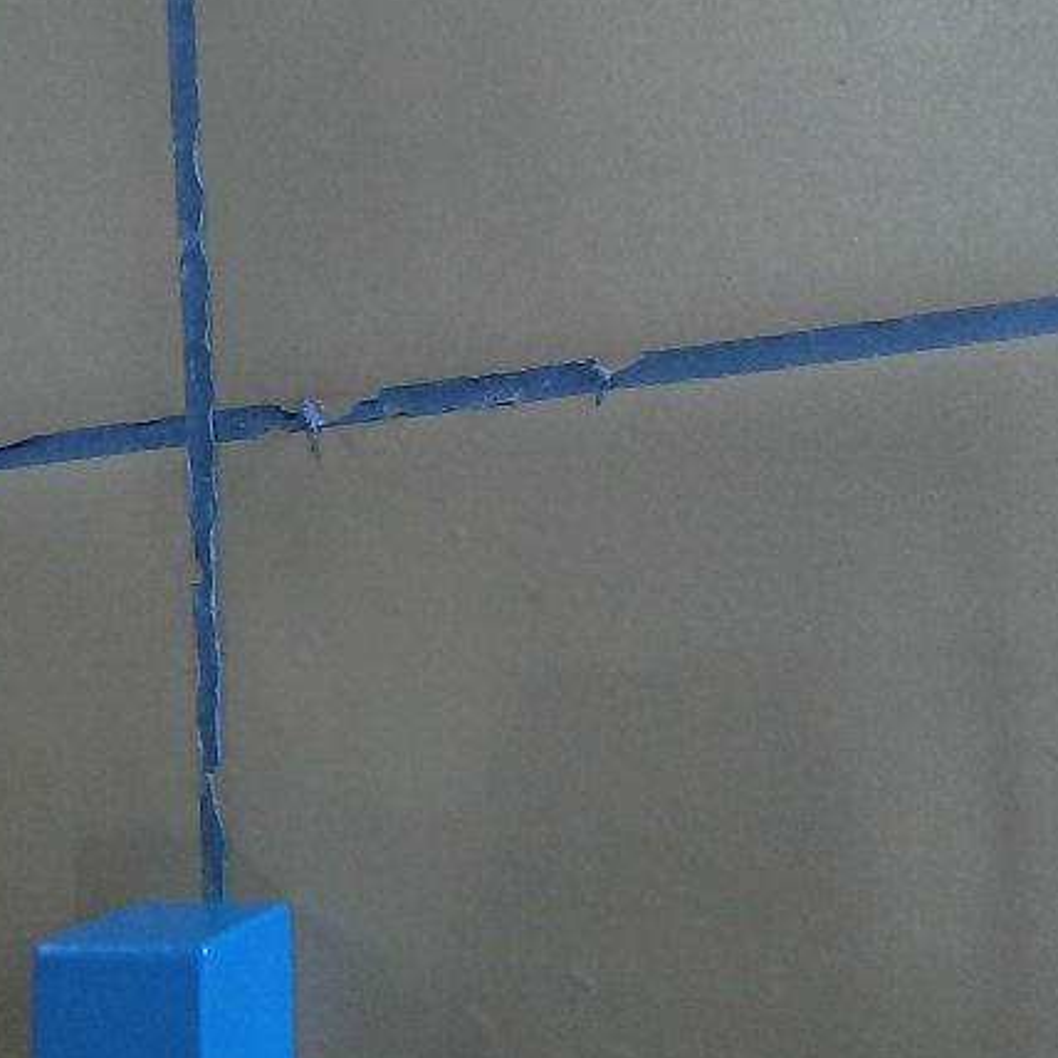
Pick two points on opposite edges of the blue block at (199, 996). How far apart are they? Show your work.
True size ≈ 6.7 cm
Opposite edges: (35, 996), (290, 996)
Size in the image = 290 - 35 = 255 px
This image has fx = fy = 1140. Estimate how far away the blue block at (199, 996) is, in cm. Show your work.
Depth = focal length · true size / size in the image = 1140 · 6.7 / 255 = 30.0 cm
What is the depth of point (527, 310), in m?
0.34
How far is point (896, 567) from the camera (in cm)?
30.4
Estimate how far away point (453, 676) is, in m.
0.33
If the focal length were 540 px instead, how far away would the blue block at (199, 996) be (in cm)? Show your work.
Depth = focal length · true size / size in the image = 540 · 6.7 / 255 = 14.2 cm
